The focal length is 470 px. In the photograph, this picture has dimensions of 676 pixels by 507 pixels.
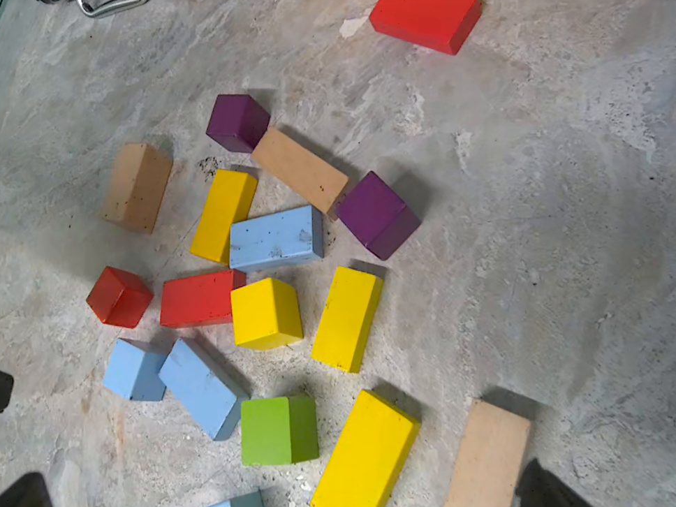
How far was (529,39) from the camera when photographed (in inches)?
10.77

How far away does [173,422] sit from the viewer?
0.299 meters

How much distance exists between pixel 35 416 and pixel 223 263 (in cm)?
20.1

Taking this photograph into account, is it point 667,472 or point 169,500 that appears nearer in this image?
point 667,472

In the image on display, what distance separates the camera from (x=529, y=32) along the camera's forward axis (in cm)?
27.5

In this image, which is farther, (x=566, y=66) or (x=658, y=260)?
(x=566, y=66)

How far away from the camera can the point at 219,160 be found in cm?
34.1

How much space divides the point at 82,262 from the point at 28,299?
7.0cm

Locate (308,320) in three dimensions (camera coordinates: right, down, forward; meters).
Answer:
(-0.019, 0.037, 0.284)

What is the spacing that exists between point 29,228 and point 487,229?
15.74 inches

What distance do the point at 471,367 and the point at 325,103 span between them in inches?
7.02

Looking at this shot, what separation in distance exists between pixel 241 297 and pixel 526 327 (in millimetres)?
147

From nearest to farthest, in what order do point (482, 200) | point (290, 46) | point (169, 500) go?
point (482, 200) < point (169, 500) < point (290, 46)

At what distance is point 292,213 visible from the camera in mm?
287

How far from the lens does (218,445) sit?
0.283 metres

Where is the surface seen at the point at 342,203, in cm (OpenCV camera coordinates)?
(0.1, -2.6, 25.8)

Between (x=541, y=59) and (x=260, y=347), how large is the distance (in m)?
0.217

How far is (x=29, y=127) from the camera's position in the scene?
0.457m

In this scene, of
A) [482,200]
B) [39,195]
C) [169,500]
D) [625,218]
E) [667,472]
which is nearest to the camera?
[667,472]

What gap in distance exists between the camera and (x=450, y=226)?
0.866ft

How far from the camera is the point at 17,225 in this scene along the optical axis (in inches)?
16.56

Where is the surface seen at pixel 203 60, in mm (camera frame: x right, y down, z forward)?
(-113, -150, 374)
